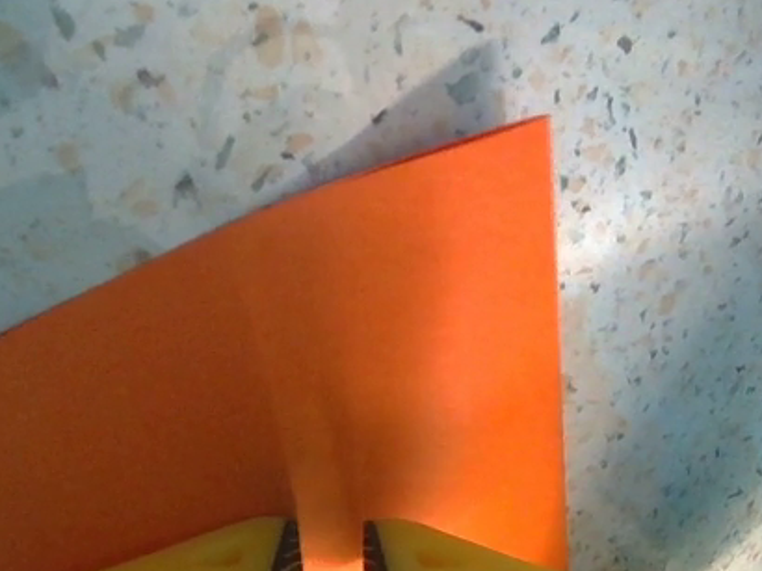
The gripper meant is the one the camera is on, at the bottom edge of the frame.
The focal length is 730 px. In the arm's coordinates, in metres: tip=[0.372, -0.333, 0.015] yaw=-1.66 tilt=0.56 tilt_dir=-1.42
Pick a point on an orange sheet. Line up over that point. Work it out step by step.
Orange sheet: at (339, 359)
Going straight down, the gripper lands at: (326, 548)
Offset right in the image: about 0.001 m
Offset up in the image: about 0.027 m
Image right, in the arm's axes = (cos(yaw), sin(yaw)) = (cos(-1.66), sin(-1.66)) = (-0.089, -0.996)
Image up, in the arm's axes = (-sin(yaw), cos(yaw)) = (0.996, -0.089)
Move = offset right * image right + offset up * image up = 0.001 * (-0.089, -0.996) + 0.027 * (0.996, -0.089) = (0.027, -0.003) m
Goal = tip + move = (0.372, -0.333) + (0.027, -0.003) = (0.399, -0.336) m
Distance to move = sqrt(0.027^2 + (-0.003)^2) = 0.027 m
Already lined up (within 0.02 m)? 0.027 >= 0.02, so no
